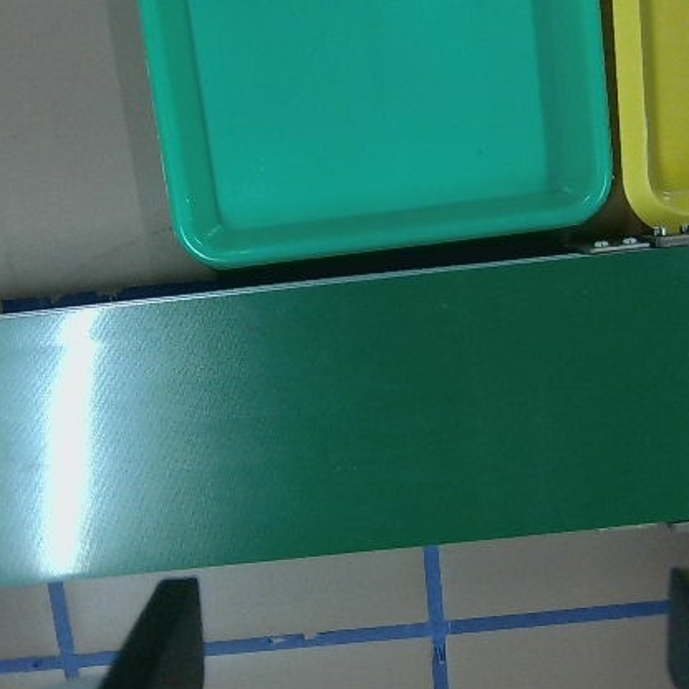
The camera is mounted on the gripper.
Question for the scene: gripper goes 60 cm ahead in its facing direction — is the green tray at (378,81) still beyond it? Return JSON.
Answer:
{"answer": false}
